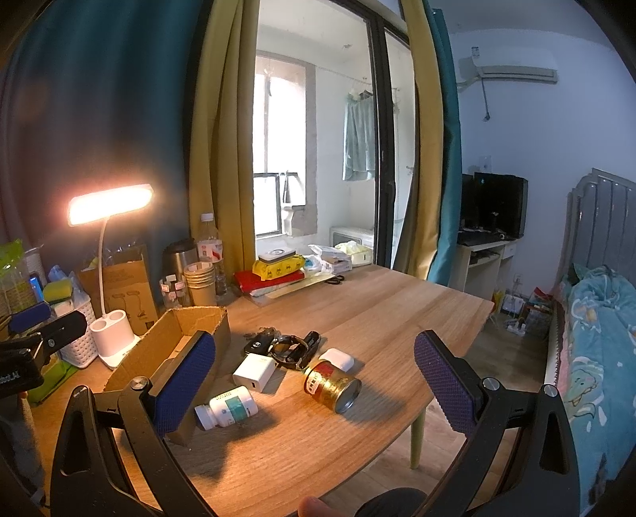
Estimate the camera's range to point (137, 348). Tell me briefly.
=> Close to 1.0 feet.
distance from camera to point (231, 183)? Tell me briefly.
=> About 2.0 feet from the camera.
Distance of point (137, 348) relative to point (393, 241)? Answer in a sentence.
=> They're about 4.3 feet apart.
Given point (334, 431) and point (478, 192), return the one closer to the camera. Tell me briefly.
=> Point (334, 431), by the look of it.
